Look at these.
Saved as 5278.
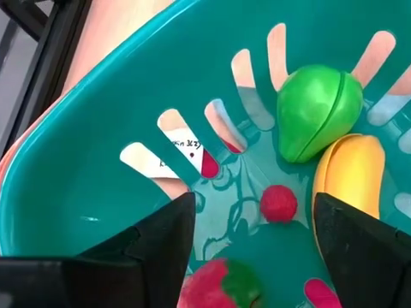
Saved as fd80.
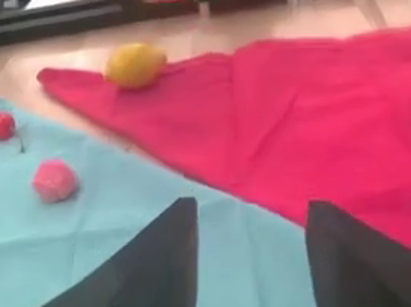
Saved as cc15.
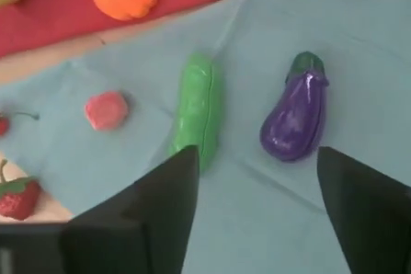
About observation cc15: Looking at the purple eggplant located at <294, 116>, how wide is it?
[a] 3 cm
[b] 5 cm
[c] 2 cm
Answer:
a
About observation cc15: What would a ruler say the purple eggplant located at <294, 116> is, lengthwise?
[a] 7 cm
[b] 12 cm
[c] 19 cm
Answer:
a
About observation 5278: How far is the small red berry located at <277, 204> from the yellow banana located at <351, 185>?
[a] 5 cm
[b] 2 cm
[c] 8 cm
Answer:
a
